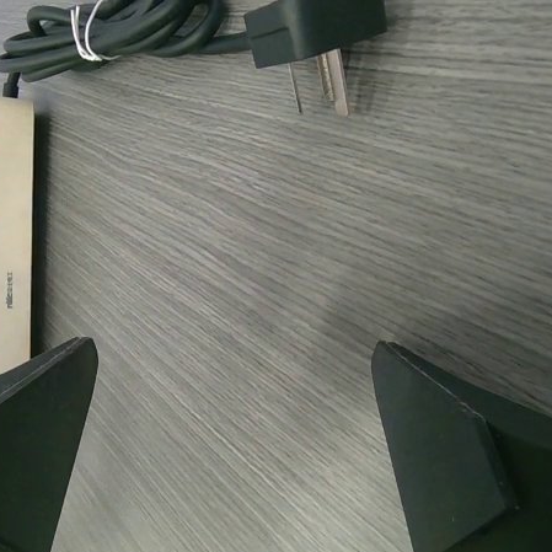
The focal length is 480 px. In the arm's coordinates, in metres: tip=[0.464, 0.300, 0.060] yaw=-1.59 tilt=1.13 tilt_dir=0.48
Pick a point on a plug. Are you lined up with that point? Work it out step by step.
Plug: at (289, 31)
Going straight down, the gripper lands at: (309, 347)
Offset right in the image ≈ 0.024 m (measured parallel to the ground, though from here the point appears left of the landing spot)
Offset up in the image ≈ 0.091 m
Image right, in the arm's axes = (cos(yaw), sin(yaw)) = (cos(-1.59), sin(-1.59)) = (-0.019, -1.000)
Image up, in the arm's axes = (-sin(yaw), cos(yaw)) = (1.000, -0.019)
Move = offset right × image right + offset up × image up = 0.024 × (-0.019, -1.000) + 0.091 × (1.000, -0.019) = (0.091, -0.026) m
New position = tip + move = (0.464, 0.300) + (0.091, -0.026) = (0.555, 0.274) m
Distance to move = √(0.091² + (-0.026)²) = 0.095 m
Lined up (within 0.02 m)? 0.095 ≥ 0.02, so no
